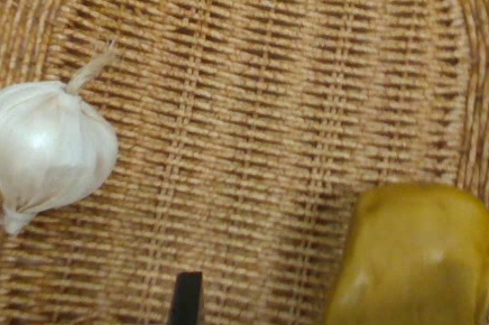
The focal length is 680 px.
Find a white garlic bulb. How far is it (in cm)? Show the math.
Position in the image: (47, 150)
Edge pixels: (35, 81), (85, 197)
Span in pixels = √((85 − 35)² + (197 − 81)²) = 126 px
Real span ≈ 4.4 cm
Depth = focal length × real span / span in pixels = 680 × 4.4 / 126 = 23.7 cm
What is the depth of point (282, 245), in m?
0.268
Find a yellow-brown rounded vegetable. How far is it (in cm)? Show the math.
Position in the image: (408, 293)
Edge pixels: (337, 281), (488, 315)
Span in pixels = √((488 − 337)² + (315 − 281)²) = 155 px
Real span ≈ 4.8 cm
Depth = focal length × real span / span in pixels = 680 × 4.8 / 155 = 21.1 cm
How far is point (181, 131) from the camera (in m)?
0.277
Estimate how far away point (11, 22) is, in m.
0.275
